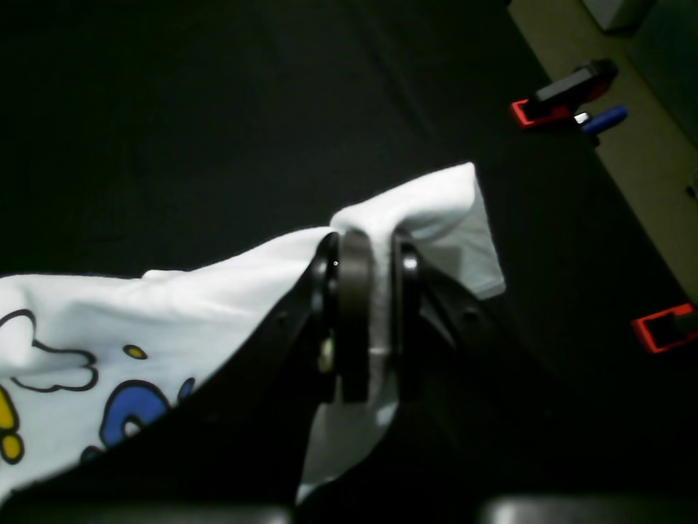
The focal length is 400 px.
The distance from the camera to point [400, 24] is 39.9 cm.
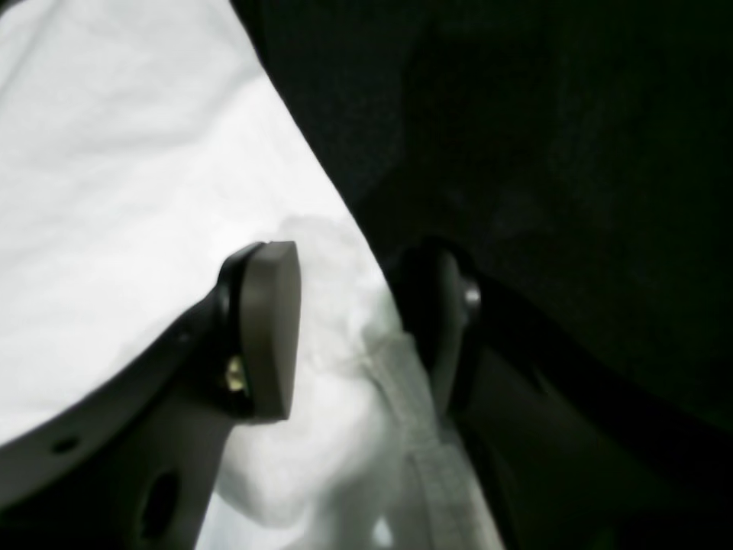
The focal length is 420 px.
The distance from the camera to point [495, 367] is 7.4 cm.
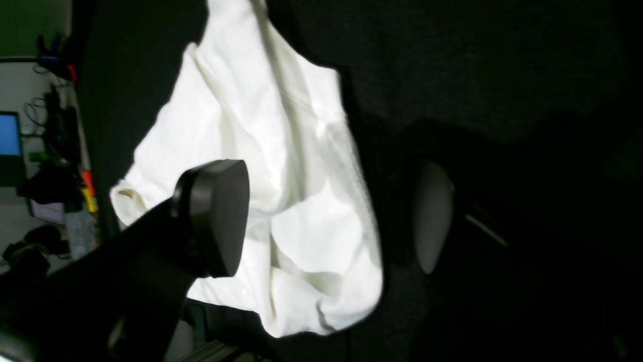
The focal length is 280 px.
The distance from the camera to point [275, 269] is 16.9 cm.
